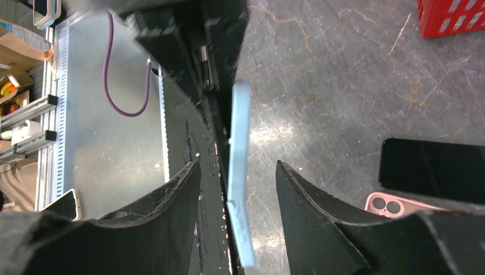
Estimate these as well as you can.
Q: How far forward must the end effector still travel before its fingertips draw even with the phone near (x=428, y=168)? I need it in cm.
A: 9 cm
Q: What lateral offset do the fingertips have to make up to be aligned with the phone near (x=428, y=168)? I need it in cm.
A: right: 25 cm
